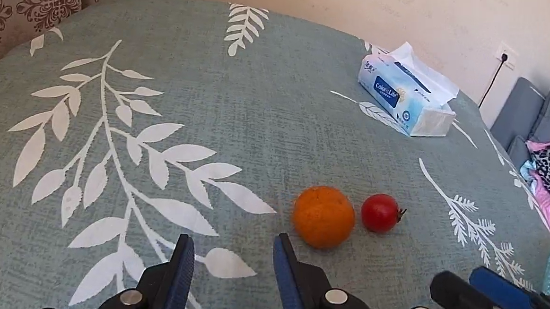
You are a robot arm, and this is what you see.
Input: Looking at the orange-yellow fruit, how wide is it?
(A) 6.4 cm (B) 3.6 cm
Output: (B) 3.6 cm
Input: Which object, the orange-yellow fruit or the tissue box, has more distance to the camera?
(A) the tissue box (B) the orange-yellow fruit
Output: (A) the tissue box
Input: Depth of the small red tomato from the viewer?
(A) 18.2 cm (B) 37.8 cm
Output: (A) 18.2 cm
